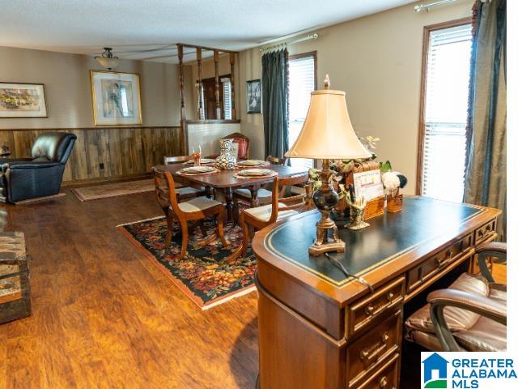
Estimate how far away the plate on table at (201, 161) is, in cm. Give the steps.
Opposite edges: (185, 162), (215, 160)
Physical span ≈ 34.3 cm
Span in pixels = √((215 − 185)² + (162 − 160)²) = 30 px
Focal length ≈ 350 px
Depth = focal length × physical span ÷ span in pixels = 350 × 34.3 ÷ 30 = 400.2 cm
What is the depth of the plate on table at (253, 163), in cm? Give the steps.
Opposite edges: (237, 163), (269, 163)
Physical span ≈ 34.3 cm
Span in pixels = 269 − 237 = 32 px
Depth = focal length × physical span ÷ span in pixels = 350 × 34.3 ÷ 32 = 375.2 cm
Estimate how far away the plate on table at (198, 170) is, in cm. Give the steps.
Opposite edges: (178, 170), (217, 169)
Physical span ≈ 37.3 cm
Span in pixels = √((217 − 178)² + (170 − 169)²) = 39 px
Depth = focal length × physical span ÷ span in pixels = 350 × 37.3 ÷ 39 = 334.7 cm
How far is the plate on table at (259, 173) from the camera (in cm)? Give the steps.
Opposite edges: (236, 173), (276, 173)
Physical span ≈ 36.1 cm
Span in pixels = 276 − 236 = 40 px
Depth = focal length × physical span ÷ span in pixels = 350 × 36.1 ÷ 40 = 315.9 cm
